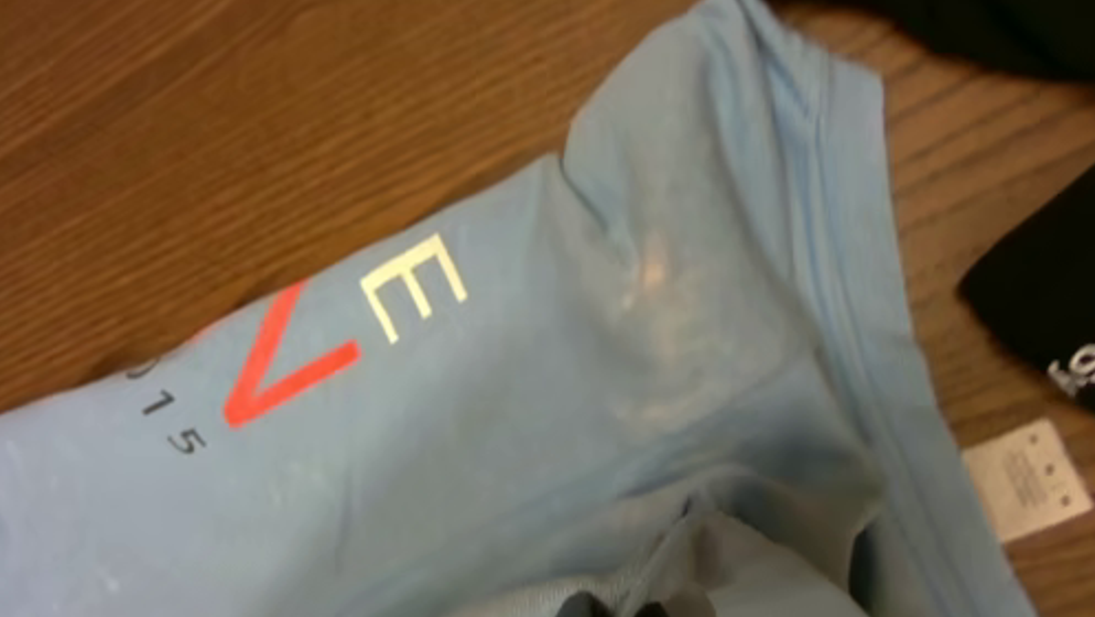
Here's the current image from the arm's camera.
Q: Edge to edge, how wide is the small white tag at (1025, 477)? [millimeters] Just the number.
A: 24
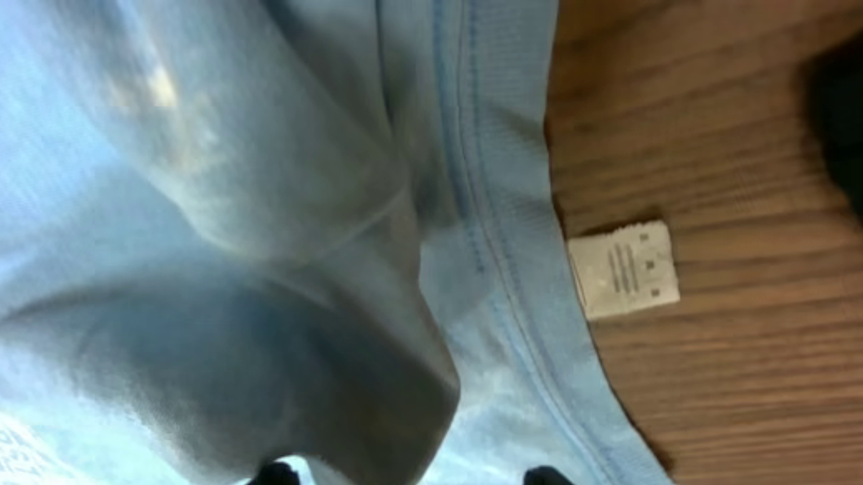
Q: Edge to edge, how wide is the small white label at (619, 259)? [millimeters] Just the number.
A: 24
